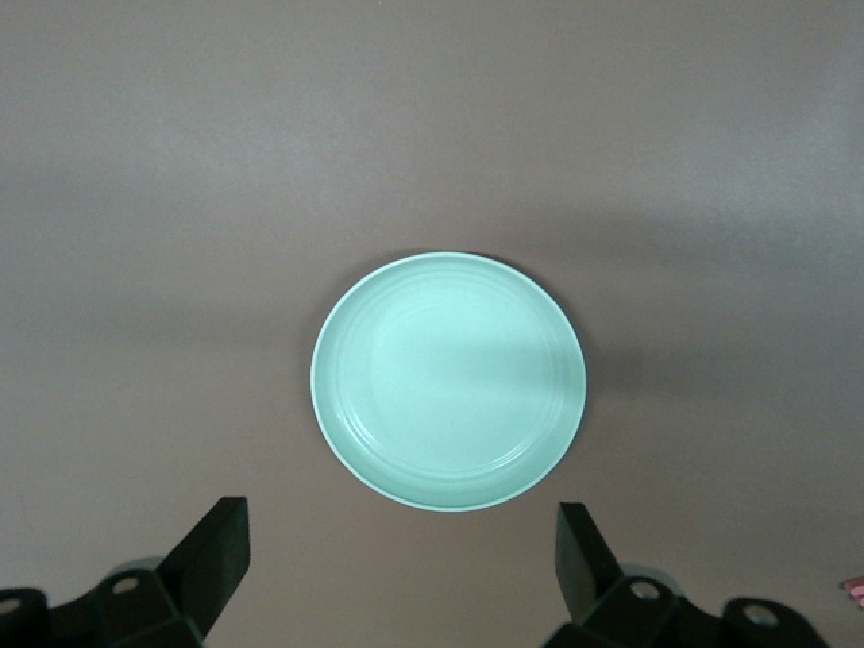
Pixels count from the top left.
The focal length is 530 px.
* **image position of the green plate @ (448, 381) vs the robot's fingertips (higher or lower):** Higher
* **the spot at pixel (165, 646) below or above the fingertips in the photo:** Below
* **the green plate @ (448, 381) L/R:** Right
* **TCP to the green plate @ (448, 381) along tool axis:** 9.3 in
